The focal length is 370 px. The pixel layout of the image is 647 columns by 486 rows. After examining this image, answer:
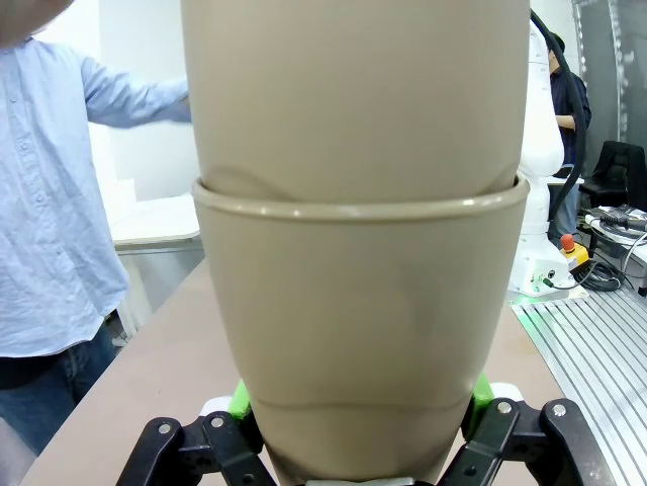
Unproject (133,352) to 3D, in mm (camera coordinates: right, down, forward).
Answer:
(-289, 158, 492)

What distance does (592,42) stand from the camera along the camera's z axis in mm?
2660

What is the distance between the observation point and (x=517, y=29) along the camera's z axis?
0.156 ft

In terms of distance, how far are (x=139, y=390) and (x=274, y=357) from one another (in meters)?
0.443

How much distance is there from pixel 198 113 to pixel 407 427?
8.1 cm

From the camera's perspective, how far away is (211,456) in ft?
0.282

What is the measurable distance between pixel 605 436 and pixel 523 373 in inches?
8.76

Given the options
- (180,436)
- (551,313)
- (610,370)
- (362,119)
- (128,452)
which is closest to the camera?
(362,119)

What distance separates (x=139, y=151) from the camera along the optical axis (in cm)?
200.8

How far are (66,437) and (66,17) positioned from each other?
86.55 inches

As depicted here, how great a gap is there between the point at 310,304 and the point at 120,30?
233.9 centimetres

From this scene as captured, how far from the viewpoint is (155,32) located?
197.2cm

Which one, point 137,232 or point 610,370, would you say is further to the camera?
point 137,232

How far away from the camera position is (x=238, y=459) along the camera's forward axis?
0.257 ft

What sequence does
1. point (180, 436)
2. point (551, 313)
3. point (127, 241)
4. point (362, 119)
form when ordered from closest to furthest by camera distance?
1. point (362, 119)
2. point (180, 436)
3. point (551, 313)
4. point (127, 241)

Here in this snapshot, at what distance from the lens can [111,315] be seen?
2406mm

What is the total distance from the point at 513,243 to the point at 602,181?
306.1 centimetres

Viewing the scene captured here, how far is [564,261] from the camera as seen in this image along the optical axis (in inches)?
31.00

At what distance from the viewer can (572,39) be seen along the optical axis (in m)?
2.886

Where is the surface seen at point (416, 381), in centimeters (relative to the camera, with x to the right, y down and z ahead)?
(1.9, 2.7, 7.1)

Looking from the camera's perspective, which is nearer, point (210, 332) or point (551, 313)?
point (210, 332)

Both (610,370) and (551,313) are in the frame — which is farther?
(551,313)

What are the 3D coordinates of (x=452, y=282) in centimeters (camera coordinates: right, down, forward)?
(2.3, 0.6, 6.1)
